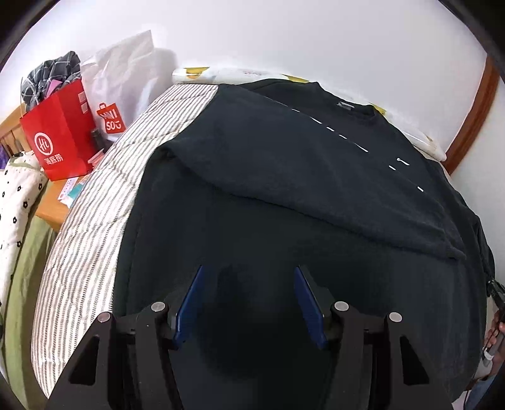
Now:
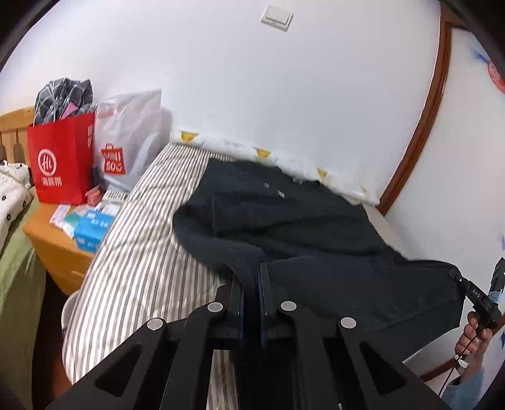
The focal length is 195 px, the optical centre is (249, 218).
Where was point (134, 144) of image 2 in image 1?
[129, 96]
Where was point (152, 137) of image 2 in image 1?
[151, 83]
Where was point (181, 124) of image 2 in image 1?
[187, 61]
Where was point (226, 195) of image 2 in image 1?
[223, 137]
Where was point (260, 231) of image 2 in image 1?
[272, 197]
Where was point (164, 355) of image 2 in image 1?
on the gripper
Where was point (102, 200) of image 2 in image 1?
hidden
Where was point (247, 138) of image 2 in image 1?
[274, 65]
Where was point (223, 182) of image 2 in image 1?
[226, 119]
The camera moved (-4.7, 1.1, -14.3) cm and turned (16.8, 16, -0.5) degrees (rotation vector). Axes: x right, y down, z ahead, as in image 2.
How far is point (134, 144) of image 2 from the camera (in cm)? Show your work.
Match in image 1: (129, 96)
Lens distortion: too large to triangulate
Depth by eye ≈ 44.8 cm
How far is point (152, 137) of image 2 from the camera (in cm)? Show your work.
Match in image 1: (151, 83)
Lens distortion: too large to triangulate
Depth by eye ≈ 48.7 cm
